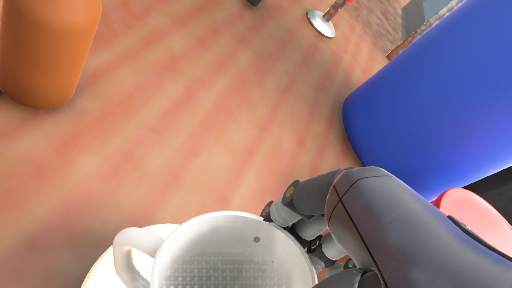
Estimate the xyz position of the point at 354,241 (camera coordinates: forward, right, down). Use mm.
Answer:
(107, 30, 30)

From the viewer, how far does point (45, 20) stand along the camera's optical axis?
0.25 metres

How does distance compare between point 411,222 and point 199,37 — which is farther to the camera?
point 199,37

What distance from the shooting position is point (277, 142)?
510 mm

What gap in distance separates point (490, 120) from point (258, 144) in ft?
1.05

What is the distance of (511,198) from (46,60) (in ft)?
4.03

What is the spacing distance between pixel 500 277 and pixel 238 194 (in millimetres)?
355

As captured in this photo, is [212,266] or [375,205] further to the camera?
[212,266]

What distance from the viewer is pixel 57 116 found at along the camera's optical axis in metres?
0.34

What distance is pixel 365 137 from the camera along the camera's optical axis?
594 mm

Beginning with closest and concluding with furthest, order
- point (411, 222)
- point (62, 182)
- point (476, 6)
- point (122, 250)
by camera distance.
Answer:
point (411, 222) < point (122, 250) < point (62, 182) < point (476, 6)

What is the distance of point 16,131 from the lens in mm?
309

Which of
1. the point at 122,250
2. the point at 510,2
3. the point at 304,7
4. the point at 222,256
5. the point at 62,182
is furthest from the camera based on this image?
the point at 304,7

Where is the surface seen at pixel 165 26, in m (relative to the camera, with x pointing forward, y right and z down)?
(0.499, -0.131, -0.170)

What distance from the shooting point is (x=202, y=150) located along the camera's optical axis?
16.55 inches

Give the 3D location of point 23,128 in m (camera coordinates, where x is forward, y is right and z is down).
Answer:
(0.314, -0.211, -0.014)

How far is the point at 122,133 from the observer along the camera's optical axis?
36.9 centimetres

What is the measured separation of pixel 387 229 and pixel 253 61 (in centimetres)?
51.4

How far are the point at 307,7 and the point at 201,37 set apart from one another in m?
0.40

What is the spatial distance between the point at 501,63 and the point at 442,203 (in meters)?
0.20

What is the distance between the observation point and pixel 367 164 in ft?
1.97

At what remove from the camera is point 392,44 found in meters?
1.07

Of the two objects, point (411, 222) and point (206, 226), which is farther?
point (206, 226)
